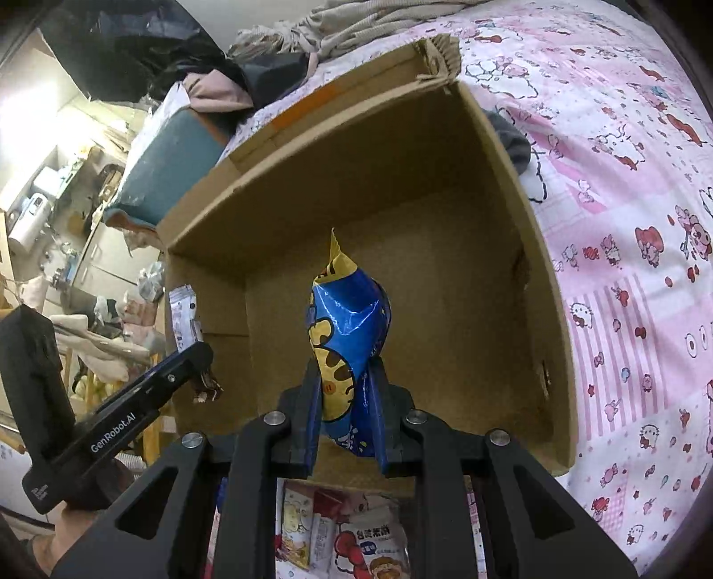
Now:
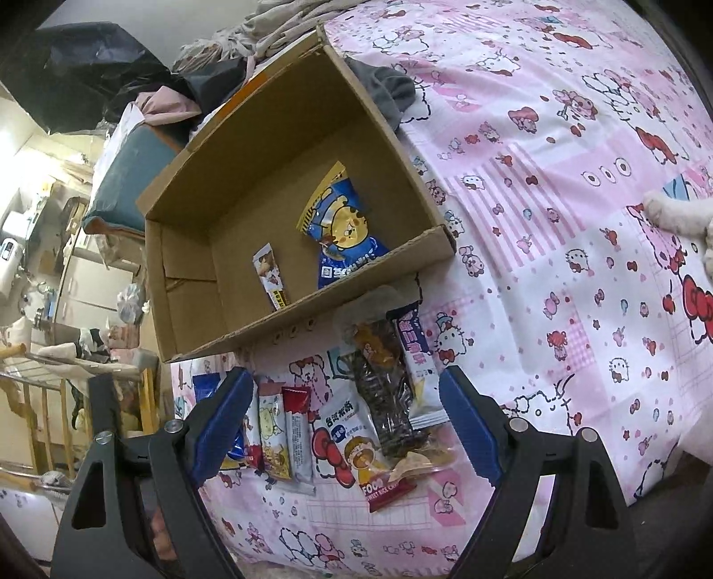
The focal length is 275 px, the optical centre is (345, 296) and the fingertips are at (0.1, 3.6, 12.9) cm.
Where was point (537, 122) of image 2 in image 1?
[661, 254]
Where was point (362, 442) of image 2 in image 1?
[391, 563]
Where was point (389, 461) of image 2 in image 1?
out of view
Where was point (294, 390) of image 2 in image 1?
[328, 496]
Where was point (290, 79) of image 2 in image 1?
[396, 113]
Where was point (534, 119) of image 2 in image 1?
[659, 248]
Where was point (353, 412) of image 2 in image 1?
[389, 536]
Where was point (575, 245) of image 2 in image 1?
[653, 420]
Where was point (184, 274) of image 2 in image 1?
[208, 327]
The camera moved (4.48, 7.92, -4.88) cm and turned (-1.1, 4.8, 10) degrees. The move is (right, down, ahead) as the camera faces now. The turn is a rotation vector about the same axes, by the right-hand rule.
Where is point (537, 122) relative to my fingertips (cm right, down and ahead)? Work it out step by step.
In image 1: (661, 254)
Lens distortion: too large to triangulate
Estimated depth ~ 15.9 cm
Right of the camera ~ 16.8 cm
Down from the camera ~ -15.2 cm
From the fingertips = (right, down, depth) - fingertips = (16.8, -15.2, 15.9) - (0.1, 3.6, 12.9) = (16.7, -18.8, 3.0) cm
Between the fingers? no
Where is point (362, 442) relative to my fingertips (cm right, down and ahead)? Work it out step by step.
In image 1: (391, 563)
Lens distortion: too large to triangulate
Estimated depth ~ 18.6 cm
Right of the camera ~ 1.3 cm
Down from the camera ~ 11.0 cm
From the fingertips = (right, down, depth) - fingertips = (1.3, 11.0, 18.6) - (0.1, 3.6, 12.9) = (1.2, 7.4, 5.7) cm
Between the fingers? no
